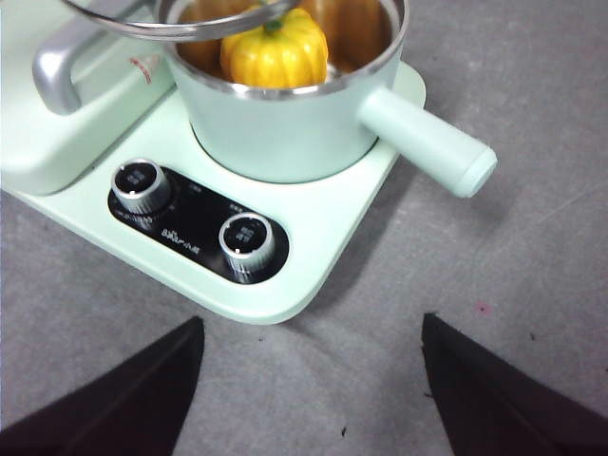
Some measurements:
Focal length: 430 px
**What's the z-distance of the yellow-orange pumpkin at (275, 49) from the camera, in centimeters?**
around 30.2 centimeters

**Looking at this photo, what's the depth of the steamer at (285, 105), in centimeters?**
around 24.0 centimeters

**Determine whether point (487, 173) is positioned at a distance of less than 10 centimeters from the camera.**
no

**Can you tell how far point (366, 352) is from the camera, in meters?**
around 0.300 meters

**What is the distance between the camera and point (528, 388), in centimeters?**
around 8.1 centimeters

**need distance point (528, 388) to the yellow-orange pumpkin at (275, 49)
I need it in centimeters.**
around 27.8 centimeters

